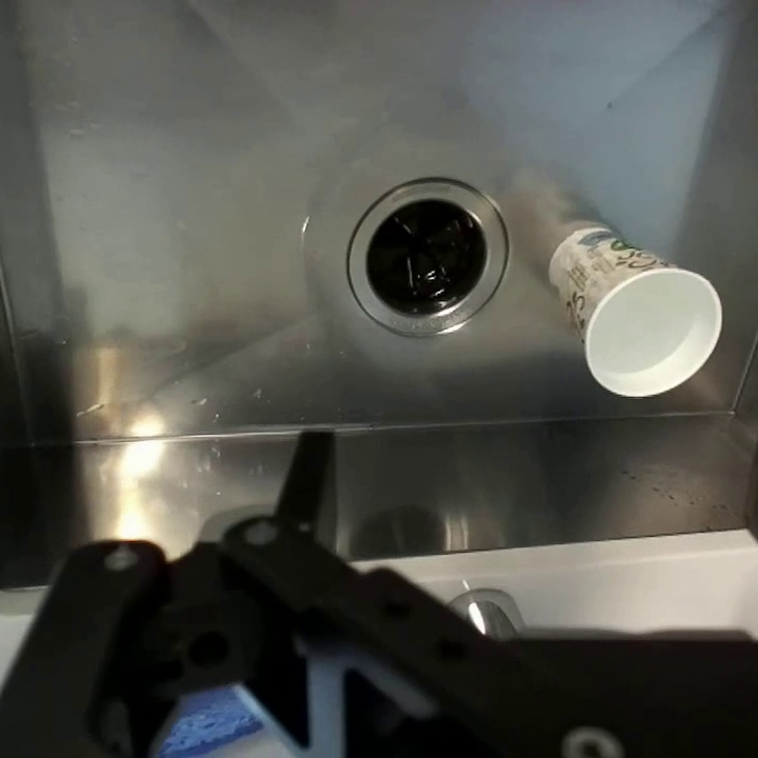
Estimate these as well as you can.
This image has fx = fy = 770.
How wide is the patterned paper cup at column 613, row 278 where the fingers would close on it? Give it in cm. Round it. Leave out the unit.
8

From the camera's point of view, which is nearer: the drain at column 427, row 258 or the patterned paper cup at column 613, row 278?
patterned paper cup

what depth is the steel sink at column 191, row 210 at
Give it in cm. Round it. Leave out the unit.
50

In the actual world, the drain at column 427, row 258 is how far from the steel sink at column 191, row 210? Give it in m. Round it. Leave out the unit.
0.17

